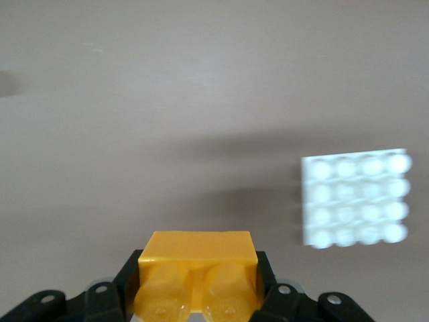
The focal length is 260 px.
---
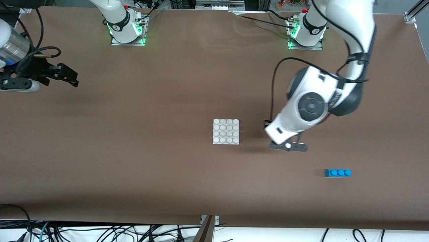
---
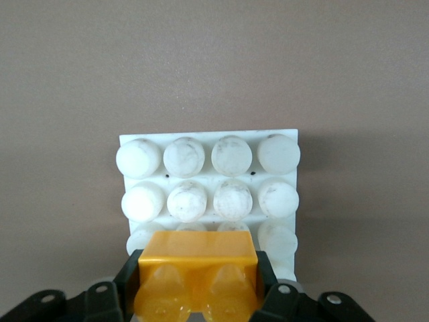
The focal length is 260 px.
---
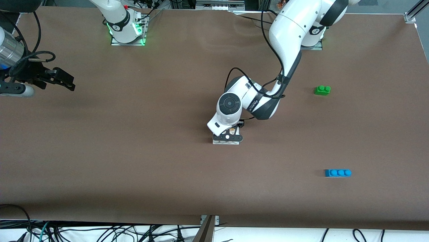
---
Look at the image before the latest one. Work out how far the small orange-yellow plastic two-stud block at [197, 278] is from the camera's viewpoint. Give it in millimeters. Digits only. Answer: 133
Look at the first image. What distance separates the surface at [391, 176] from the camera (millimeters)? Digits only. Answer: 333
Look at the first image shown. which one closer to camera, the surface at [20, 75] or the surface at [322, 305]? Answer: surface at [322, 305]
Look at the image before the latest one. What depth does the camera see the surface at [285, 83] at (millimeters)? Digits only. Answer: 181
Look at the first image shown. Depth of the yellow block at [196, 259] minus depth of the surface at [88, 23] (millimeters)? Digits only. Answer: -178
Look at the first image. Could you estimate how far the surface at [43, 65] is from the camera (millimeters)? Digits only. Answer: 322
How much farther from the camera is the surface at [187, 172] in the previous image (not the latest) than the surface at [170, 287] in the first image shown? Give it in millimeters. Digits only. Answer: 57
